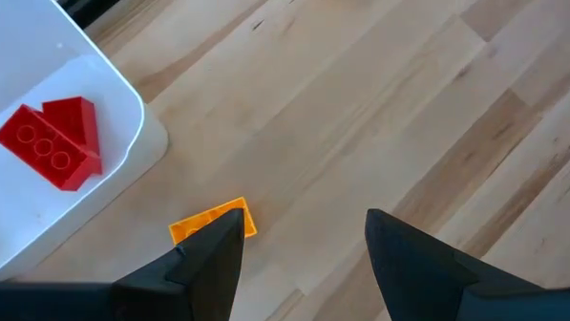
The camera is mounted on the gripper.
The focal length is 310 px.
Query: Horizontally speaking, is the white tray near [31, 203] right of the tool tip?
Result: No
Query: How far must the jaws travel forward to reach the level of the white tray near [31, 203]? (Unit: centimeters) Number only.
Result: 14.1
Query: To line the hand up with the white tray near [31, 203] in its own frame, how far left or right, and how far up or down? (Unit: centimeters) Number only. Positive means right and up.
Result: [-22.6, -6.1]
